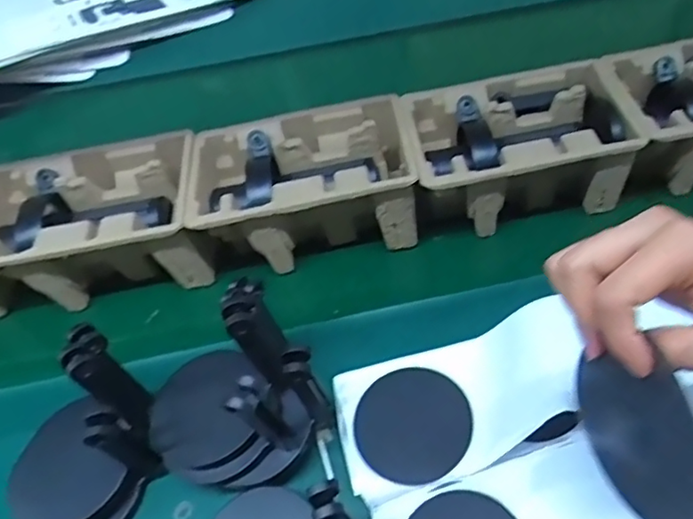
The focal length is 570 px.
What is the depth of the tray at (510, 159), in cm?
62.1
